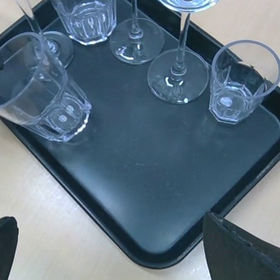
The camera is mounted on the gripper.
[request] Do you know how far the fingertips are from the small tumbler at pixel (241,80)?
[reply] It's 27.4 cm.
